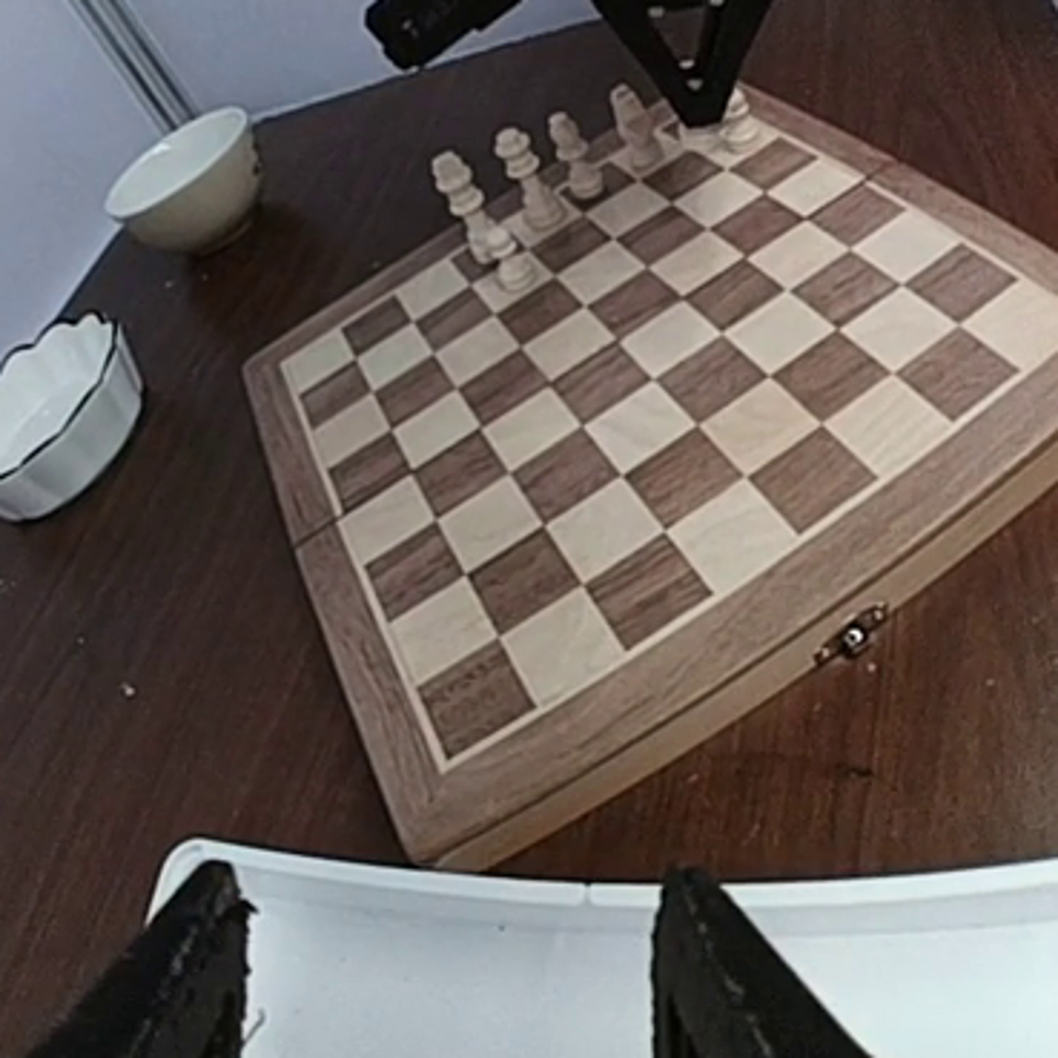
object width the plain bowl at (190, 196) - 10 cm
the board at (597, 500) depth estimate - 31 cm
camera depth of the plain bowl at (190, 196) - 59 cm
